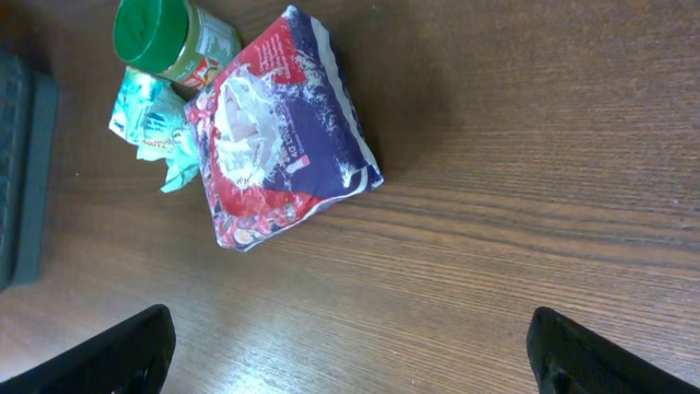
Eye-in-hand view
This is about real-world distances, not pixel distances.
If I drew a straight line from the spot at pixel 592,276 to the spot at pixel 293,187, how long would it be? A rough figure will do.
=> roughly 17 cm
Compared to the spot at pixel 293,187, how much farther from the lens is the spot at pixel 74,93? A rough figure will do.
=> roughly 29 cm
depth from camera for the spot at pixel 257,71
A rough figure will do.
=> roughly 24 cm
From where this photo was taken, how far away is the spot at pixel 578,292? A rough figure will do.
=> roughly 19 cm
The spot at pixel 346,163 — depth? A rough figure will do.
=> roughly 21 cm
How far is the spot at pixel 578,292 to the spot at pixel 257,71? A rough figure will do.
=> roughly 23 cm
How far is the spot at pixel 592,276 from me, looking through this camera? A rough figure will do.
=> roughly 19 cm
